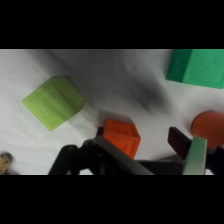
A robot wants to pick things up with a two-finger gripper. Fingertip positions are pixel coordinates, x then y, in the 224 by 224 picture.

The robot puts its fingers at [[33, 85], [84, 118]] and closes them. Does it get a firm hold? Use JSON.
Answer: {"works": true}

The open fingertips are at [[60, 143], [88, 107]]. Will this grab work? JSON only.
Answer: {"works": false, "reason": "slips"}

